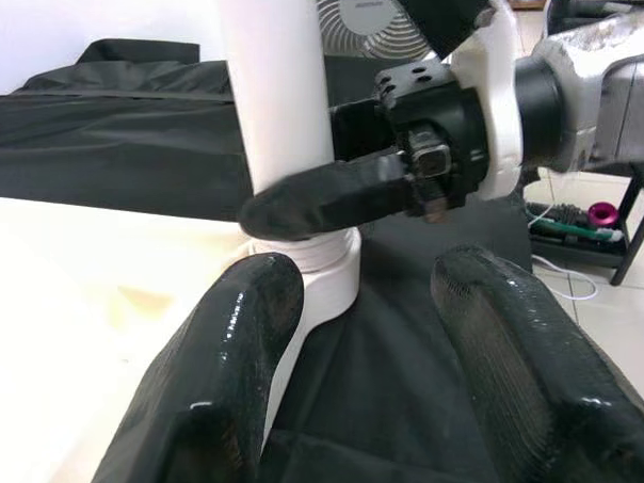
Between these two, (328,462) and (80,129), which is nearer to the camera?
(328,462)

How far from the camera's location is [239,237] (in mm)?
233

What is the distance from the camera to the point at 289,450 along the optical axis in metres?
0.178

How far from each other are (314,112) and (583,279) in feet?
3.632

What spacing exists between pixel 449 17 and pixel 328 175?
0.068m

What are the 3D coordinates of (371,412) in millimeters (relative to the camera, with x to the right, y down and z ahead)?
(21, 73, 187)

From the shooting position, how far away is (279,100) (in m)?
0.168

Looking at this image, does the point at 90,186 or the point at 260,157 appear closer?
the point at 260,157

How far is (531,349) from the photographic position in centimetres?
6.1

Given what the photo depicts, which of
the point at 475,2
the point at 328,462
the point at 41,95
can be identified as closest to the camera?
the point at 475,2

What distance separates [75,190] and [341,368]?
25.1 centimetres

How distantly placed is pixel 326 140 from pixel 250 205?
43 mm

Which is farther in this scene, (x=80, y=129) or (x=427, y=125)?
(x=80, y=129)

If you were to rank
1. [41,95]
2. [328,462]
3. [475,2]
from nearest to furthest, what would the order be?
1. [475,2]
2. [328,462]
3. [41,95]

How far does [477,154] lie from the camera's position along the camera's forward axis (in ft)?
0.552

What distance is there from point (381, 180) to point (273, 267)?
88mm

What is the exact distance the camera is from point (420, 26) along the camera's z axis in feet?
0.476

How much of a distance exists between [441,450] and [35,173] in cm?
36.1

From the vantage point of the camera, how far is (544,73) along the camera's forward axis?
173mm

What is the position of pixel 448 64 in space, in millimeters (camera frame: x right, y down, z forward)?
(52, -73, 176)

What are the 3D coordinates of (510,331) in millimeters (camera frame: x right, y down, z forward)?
(28, 14, 65)

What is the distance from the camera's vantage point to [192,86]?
1.632 ft

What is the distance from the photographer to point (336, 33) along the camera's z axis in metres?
0.521
